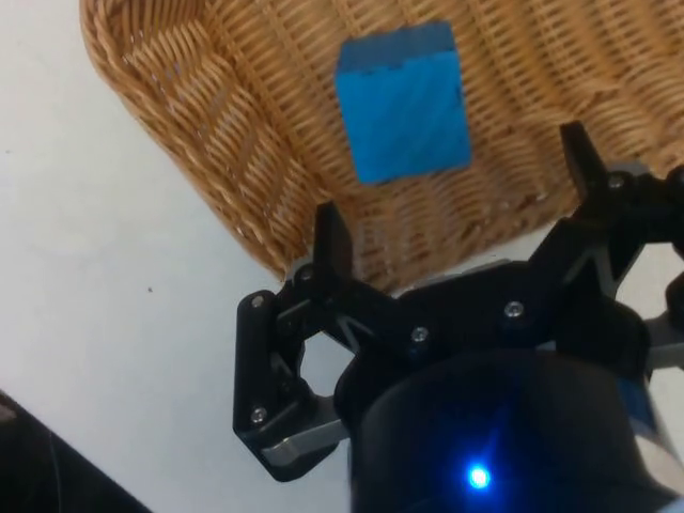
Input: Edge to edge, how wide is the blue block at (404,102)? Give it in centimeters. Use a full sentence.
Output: For the blue block at (404,102), the width is 4.9 centimeters.
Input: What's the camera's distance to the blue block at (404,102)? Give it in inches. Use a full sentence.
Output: From the viewpoint of this photo, the blue block at (404,102) is 10.2 inches away.
